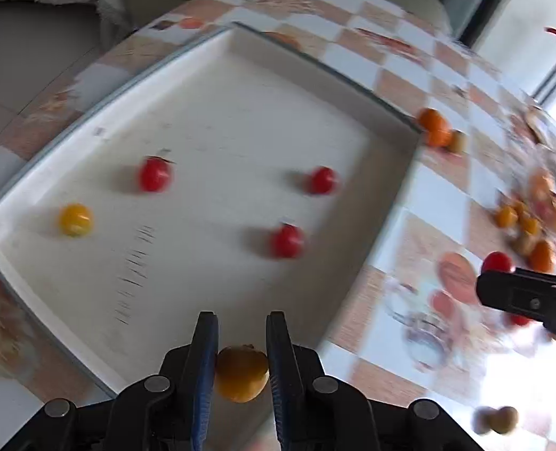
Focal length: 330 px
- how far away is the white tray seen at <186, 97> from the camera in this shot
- 10.1 inches
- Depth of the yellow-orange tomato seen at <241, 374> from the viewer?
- 4.0 inches
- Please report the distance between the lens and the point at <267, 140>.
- 9.9 inches
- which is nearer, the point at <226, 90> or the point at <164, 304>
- The point at <164, 304>
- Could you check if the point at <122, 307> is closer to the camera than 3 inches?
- No
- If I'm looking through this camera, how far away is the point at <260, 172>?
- 9.3 inches
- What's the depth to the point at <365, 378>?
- 7.5 inches
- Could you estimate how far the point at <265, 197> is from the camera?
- 9.0 inches
